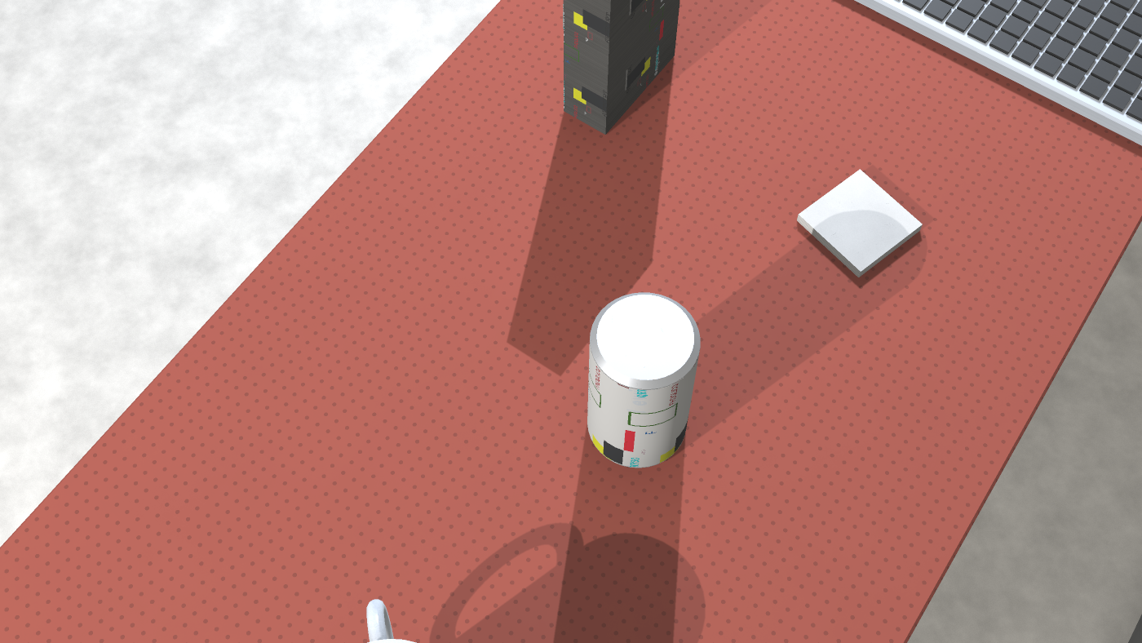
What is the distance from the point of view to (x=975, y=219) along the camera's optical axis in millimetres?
1018

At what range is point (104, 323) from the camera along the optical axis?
173.4 cm

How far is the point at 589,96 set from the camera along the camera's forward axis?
1.029m

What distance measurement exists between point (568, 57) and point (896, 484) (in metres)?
0.378

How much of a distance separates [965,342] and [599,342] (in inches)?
11.48

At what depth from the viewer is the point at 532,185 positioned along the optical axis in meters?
1.033

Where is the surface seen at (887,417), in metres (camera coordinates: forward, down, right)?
(0.940, 0.064, 0.213)

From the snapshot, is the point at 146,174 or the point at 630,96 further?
the point at 146,174

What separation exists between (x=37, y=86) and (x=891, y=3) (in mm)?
1282

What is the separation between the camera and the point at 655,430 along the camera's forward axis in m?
0.869

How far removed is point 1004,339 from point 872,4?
12.06 inches

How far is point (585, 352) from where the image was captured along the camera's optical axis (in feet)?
3.162

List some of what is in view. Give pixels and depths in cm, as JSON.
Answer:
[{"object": "can", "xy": [641, 378], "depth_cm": 81.6}]

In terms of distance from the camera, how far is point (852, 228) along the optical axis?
1005 mm

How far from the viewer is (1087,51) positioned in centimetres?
107.8

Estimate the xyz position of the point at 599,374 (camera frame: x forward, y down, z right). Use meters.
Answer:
(0.831, 0.031, 0.017)

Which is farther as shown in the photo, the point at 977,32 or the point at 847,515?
the point at 977,32

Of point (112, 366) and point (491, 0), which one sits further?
point (491, 0)
